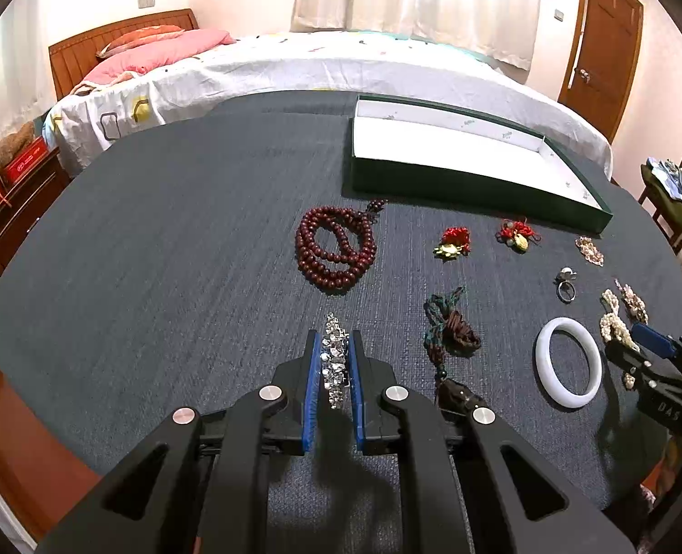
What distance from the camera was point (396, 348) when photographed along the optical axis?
0.510 feet

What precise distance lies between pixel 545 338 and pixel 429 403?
5.37 inches

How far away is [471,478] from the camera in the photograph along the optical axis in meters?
0.05

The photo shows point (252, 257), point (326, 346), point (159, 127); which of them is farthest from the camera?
point (159, 127)

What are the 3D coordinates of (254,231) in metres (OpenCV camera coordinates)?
(-0.067, -0.036, 0.209)

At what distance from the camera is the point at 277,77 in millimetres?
519

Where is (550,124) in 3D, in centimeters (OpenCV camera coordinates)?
(53.0, -37.7, 47.7)

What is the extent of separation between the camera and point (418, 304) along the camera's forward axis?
0.17 metres

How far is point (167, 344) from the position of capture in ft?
0.48

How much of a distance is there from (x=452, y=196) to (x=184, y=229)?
0.792 ft

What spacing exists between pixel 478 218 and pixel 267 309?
0.20 meters

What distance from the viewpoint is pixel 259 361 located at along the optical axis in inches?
5.76

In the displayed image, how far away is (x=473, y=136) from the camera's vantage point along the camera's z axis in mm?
358

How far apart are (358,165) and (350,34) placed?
5.330 feet

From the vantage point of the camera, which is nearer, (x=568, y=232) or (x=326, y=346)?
(x=326, y=346)

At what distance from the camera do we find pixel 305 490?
4.13 inches

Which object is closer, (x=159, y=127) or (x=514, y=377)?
(x=514, y=377)
